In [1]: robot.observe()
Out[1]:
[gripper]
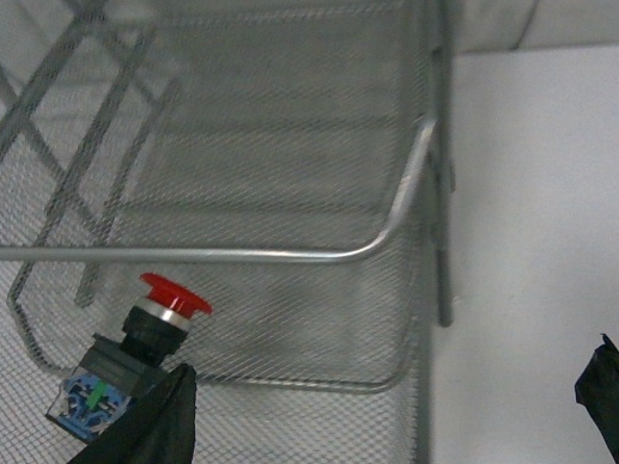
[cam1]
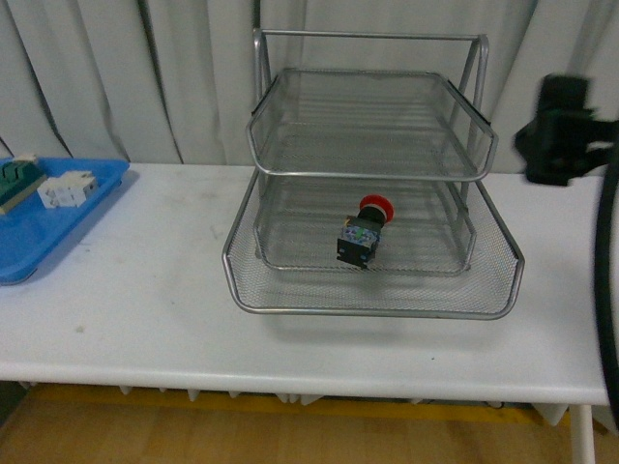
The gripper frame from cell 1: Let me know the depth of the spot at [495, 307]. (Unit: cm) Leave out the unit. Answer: 34.0
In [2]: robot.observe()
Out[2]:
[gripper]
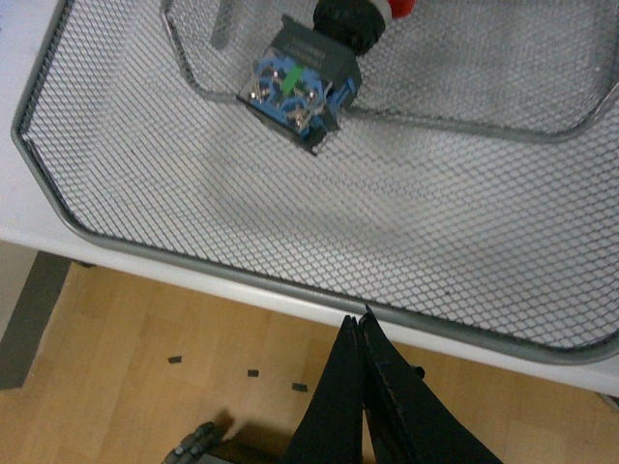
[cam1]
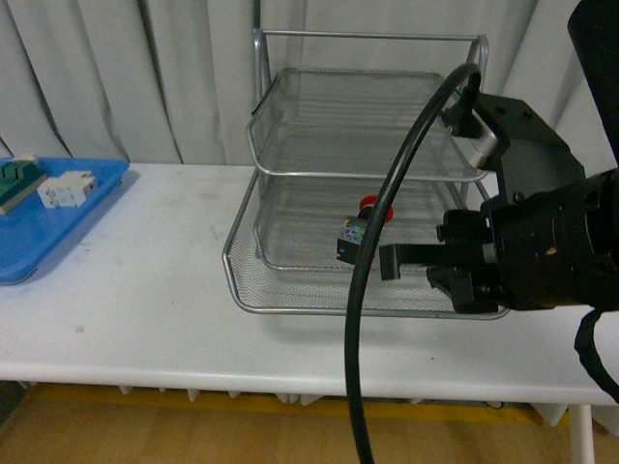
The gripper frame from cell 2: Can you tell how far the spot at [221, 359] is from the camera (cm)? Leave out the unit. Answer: 106.5
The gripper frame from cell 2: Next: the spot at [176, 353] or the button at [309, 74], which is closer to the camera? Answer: button at [309, 74]
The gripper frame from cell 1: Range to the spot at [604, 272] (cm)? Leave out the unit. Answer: 34.2
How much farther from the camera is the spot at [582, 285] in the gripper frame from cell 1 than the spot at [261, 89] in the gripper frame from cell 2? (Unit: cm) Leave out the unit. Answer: 17.1
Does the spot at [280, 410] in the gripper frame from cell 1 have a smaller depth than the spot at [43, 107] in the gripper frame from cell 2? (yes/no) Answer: No.
